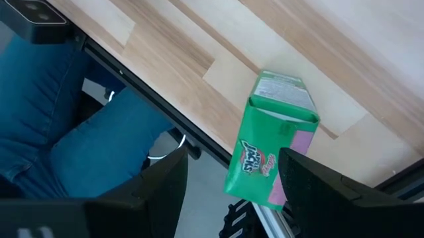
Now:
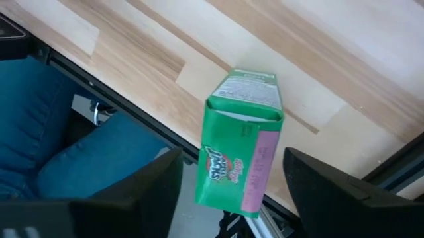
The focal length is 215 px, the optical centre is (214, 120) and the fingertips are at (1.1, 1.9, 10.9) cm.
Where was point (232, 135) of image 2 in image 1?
[270, 132]
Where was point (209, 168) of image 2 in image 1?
[243, 161]
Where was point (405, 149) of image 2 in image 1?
[422, 162]
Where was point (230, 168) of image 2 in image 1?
[264, 163]
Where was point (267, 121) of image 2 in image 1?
[304, 122]
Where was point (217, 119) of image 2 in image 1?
[257, 117]
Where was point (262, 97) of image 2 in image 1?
[297, 99]
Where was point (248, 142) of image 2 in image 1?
[283, 140]
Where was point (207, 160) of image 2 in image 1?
[242, 153]
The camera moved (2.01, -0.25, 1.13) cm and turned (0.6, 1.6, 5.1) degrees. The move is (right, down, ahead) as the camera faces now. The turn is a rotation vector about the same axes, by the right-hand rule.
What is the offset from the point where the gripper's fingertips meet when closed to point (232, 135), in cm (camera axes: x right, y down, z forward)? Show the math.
Match in image 1: (270, 132)
Lens distortion: small
Corrected for the turn = (270, 132) rotated by (-0.6, -1.6, -5.1) degrees = (265, 129)
Parallax in x = 265 − 232 = 33 px
Pixels from centre = 265 − 214 = 51 px
Depth = (focal length × move right − pixels from centre × move ahead) ÷ parallax = (215 × 2.01 − 51 × 1.13) ÷ 33 = (432.15 − 57.63) ÷ 33 = 374.52 ÷ 33 = 11.3 cm
Right of the camera = (x − centre x) × depth ÷ focal length = (232 − 214) × 11.3 ÷ 215 = 0.9 cm
Down from the camera = (y − centre y) × depth ÷ focal length = (135 − 120) × 11.3 ÷ 215 = 0.8 cm
Offset = (right, down, depth) − fingertips = (0.9, 0.8, 11.3) − (1.1, 1.9, 10.9) = (-0.2, -1.1, 0.4) cm
Between the fingers? maybe
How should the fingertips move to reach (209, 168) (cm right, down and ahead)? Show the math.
Match in image 1: (243, 161)
Lens distortion: small
Corrected for the turn = (243, 161) rotated by (-0.6, -1.6, -5.1) degrees = (241, 161)
Parallax in x = 241 − 209 = 32 px
Pixels from centre = 241 − 214 = 27 px
Depth = (focal length × move right − pixels from centre × move ahead) ÷ parallax = (215 × 2.01 − 27 × 1.13) ÷ 32 = (432.15 − 30.51) ÷ 32 = 401.64 ÷ 32 = 12.6 cm
Right of the camera = (x − centre x) × depth ÷ focal length = (209 − 214) × 12.6 ÷ 215 = -0.3 cm
Down from the camera = (y − centre y) × depth ÷ focal length = (168 − 120) × 12.6 ÷ 215 = 2.8 cm
Offset = (right, down, depth) − fingertips = (-0.3, 2.8, 12.6) − (1.1, 1.9, 10.9) = (-1.4, 0.9, 1.7) cm
Between the fingers? maybe
